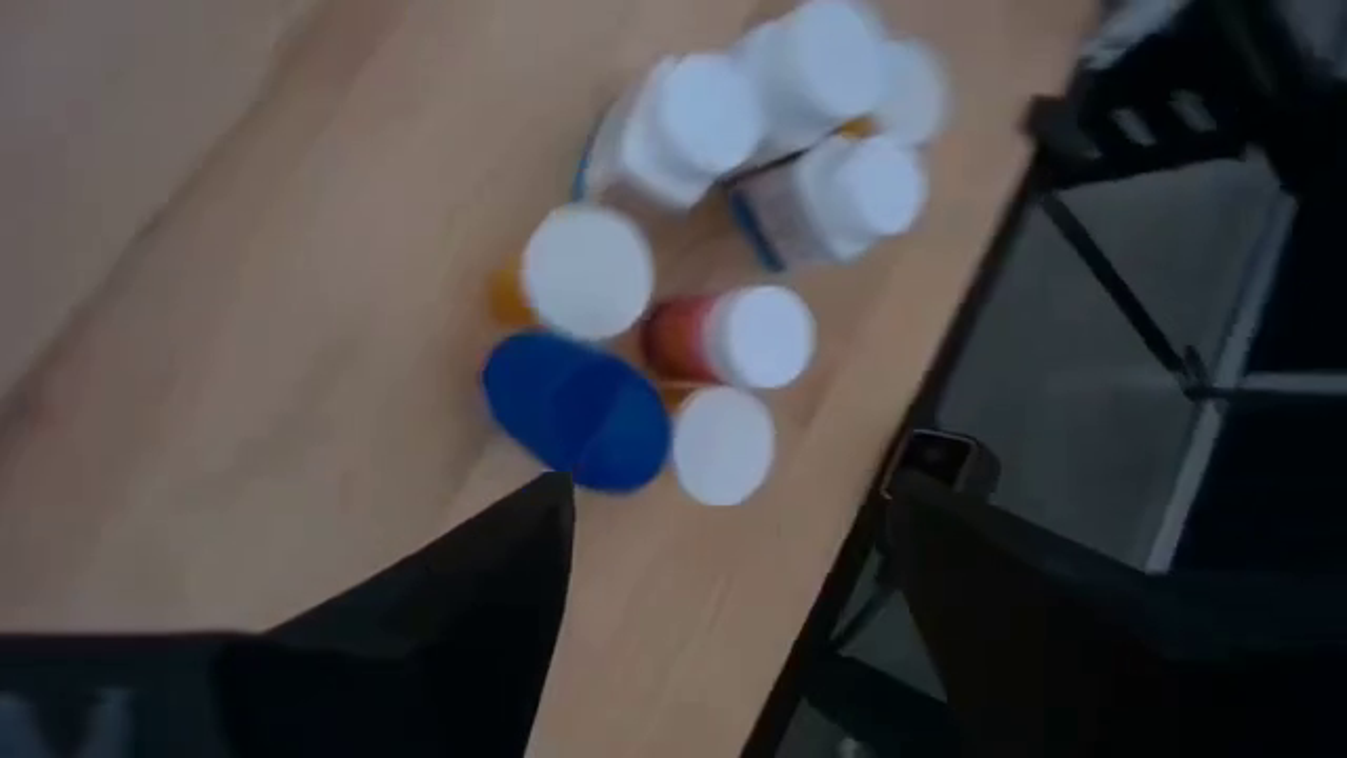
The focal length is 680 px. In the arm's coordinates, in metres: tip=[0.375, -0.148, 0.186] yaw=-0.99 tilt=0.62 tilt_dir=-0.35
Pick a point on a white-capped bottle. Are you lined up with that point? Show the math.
White-capped bottle: pixel (811, 55)
Spot straight below the gripper: (526, 447)
Error right in the image ≈ 0.092 m
Error up in the image ≈ 0.133 m
Image right, in the arm's axes = (cos(yaw), sin(yaw)) = (cos(-0.99), sin(-0.99)) = (0.549, -0.836)
Image up, in the arm's axes = (-sin(yaw), cos(yaw)) = (0.836, 0.549)
Move = error right × image right + error up × image up = 0.092 × (0.549, -0.836) + 0.133 × (0.836, 0.549) = (0.162, -0.004) m
New position = tip + move = (0.375, -0.148) + (0.162, -0.004) = (0.537, -0.152) m
Length of the move = √(0.162² + (-0.004)²) = 0.162 m
Lined up (within 0.02 m)? 0.162 ≥ 0.02, so no
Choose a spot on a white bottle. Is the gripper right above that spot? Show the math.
White bottle: pixel (838, 198)
Spot straight below the gripper: (526, 447)
Error right in the image ≈ 0.122 m
Error up in the image ≈ 0.092 m
Image right, in the arm's axes = (cos(yaw), sin(yaw)) = (cos(-0.99), sin(-0.99)) = (0.549, -0.836)
Image up, in the arm's axes = (-sin(yaw), cos(yaw)) = (0.836, 0.549)
Move = error right × image right + error up × image up = 0.122 × (0.549, -0.836) + 0.092 × (0.836, 0.549) = (0.144, -0.051) m
New position = tip + move = (0.375, -0.148) + (0.144, -0.051) = (0.519, -0.199) m
Length of the move = √(0.144² + (-0.051)²) = 0.153 m
Lined up (within 0.02 m)? 0.153 ≥ 0.02, so no
